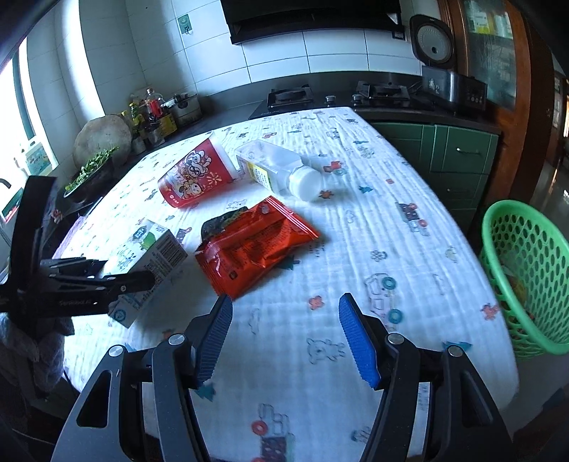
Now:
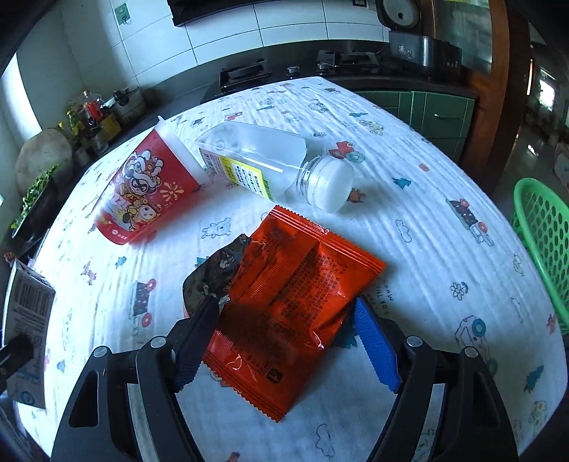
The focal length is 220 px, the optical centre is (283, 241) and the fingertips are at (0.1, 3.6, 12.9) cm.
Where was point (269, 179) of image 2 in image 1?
[272, 178]
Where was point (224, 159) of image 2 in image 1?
[250, 164]
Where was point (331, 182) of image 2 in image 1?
[301, 180]
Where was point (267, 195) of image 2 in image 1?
[270, 189]
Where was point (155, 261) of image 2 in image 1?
[194, 218]
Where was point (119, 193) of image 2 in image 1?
[180, 173]
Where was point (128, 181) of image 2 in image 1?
[187, 167]
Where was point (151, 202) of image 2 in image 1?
[199, 183]
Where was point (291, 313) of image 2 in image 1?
[255, 247]
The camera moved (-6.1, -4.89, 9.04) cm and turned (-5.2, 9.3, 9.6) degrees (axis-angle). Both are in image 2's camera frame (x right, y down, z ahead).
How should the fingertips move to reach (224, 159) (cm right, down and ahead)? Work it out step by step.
Match in image 1: (250, 164)
Lens distortion: small
Without the rotation = (250, 164) rotated by (5.2, -9.3, -9.6) degrees = (195, 147)
Shift in x = 195 - 224 = -29 px
Pixels from centre = 195 - 283 = -88 px
Depth = (focal length * move right - pixels from centre * move ahead) / shift = (220 * (-6.1) - (-88) * 9.04) / (-29) = (-1342 - (-795.52)) / (-29) = -546.48 / (-29) = 18.8 cm
Right of the camera: about -5.4 cm
Down from the camera: about -7.7 cm
Offset = (right, down, depth) - fingertips = (-5.4, -7.7, 18.8) - (0.1, 3.6, 12.9) = (-5.5, -11.3, 5.9) cm
If I closed now, would that point be between the fingertips? no
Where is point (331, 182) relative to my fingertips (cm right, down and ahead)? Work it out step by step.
Match in image 1: (301, 180)
Lens distortion: small
Without the rotation = (301, 180) rotated by (5.2, -9.3, -9.6) degrees = (253, 158)
Shift in x = 253 - 331 = -78 px
Pixels from centre = 253 - 283 = -30 px
Depth = (focal length * move right - pixels from centre * move ahead) / shift = (220 * (-6.1) - (-30) * 9.04) / (-78) = (-1342 - (-271.2)) / (-78) = -1070.8 / (-78) = 13.7 cm
Right of the camera: about 3.1 cm
Down from the camera: about -3.9 cm
Offset = (right, down, depth) - fingertips = (3.1, -3.9, 13.7) - (0.1, 3.6, 12.9) = (3.0, -7.5, 0.8) cm
If I closed now, would that point be between the fingertips? no
